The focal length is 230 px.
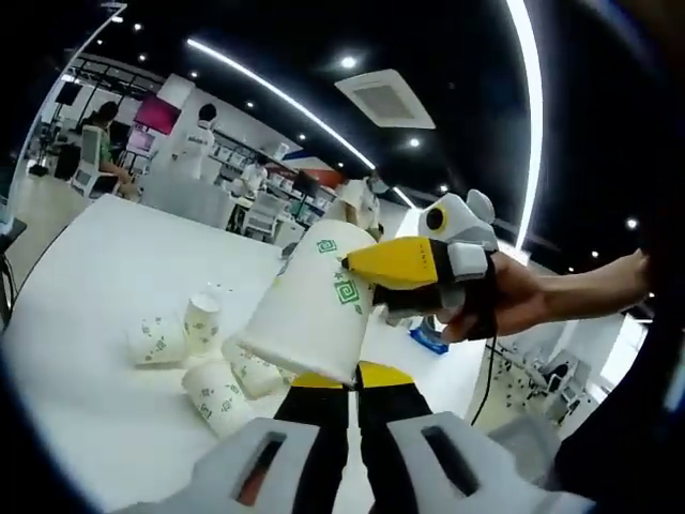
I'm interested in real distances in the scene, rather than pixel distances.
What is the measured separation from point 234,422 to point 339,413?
184 mm

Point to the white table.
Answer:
(95,257)

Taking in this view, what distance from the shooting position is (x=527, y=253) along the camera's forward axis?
4.254 metres

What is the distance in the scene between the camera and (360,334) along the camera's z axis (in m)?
0.100

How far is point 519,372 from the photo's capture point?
276.2cm

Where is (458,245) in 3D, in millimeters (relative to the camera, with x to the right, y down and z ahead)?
(69, -7, 129)

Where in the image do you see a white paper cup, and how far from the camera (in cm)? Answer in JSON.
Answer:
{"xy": [304, 315], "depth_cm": 9.0}

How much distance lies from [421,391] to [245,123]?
17.824 ft

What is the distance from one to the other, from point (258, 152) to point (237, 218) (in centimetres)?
265.9

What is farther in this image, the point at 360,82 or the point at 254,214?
the point at 254,214

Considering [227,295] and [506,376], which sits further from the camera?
[506,376]

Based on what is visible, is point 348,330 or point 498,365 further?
point 498,365

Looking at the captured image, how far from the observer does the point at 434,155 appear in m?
3.441

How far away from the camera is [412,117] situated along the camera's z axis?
217.1 cm

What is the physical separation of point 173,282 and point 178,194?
2.100ft

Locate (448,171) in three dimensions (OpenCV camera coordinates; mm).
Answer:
(1867, -1572, 3674)

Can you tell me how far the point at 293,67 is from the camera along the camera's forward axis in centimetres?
232.0

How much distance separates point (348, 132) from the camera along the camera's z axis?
388.7cm

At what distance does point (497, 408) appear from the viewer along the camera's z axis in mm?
1807
